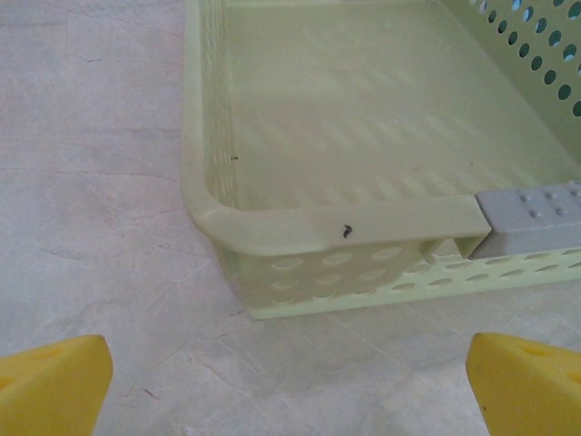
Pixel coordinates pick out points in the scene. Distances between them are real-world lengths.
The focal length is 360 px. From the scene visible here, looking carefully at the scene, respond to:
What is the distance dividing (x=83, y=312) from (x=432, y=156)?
188 millimetres

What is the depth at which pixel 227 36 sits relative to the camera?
0.259 meters

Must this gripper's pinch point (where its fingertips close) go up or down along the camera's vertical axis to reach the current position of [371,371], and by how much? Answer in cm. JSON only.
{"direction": "down", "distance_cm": 2.3}

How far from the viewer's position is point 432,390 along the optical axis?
0.132 meters

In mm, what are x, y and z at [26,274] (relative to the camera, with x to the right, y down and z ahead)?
(-113, 24, 154)

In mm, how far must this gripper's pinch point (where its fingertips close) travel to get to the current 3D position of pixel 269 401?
48

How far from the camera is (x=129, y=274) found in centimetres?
15.5

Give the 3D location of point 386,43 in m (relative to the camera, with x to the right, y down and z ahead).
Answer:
(0.076, -0.132, 0.265)

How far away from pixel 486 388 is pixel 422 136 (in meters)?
0.153

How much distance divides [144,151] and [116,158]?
0.051 feet

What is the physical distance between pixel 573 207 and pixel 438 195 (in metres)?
0.105

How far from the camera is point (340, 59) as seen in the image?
251 mm

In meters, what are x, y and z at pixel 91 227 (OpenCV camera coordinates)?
(-0.093, 0.004, 0.169)

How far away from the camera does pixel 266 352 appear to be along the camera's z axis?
0.138 m

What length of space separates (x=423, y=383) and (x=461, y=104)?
173 millimetres

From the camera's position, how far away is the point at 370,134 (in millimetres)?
207

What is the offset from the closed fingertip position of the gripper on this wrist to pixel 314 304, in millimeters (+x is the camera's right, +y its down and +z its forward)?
(10, -3, 42)

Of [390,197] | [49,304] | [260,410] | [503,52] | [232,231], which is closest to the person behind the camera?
[232,231]

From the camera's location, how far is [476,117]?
21.7 cm

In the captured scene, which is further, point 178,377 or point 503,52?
point 503,52

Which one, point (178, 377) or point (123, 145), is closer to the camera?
point (178, 377)

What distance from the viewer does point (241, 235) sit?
2.84 inches

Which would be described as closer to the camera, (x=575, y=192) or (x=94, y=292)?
(x=575, y=192)

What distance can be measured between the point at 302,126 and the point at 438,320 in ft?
0.412

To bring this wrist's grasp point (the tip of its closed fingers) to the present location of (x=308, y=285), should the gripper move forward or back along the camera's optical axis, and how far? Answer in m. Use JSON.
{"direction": "forward", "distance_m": 0.022}

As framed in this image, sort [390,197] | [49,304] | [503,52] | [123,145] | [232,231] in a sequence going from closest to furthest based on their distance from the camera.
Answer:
[232,231], [49,304], [390,197], [123,145], [503,52]

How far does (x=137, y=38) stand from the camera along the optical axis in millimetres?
267
